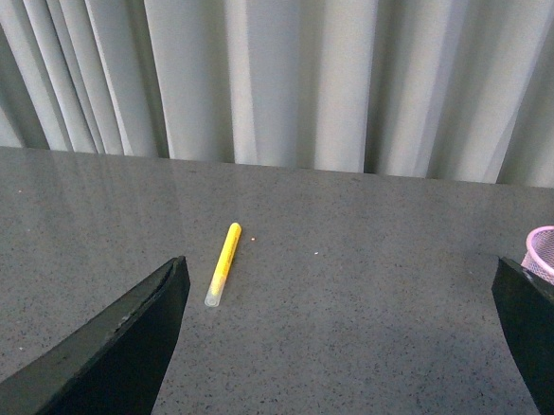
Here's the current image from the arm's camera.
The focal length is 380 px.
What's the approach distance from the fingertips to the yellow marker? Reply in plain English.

Approximately 10.4 in.

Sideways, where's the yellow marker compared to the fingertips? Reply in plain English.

About 4.0 in left, I think.

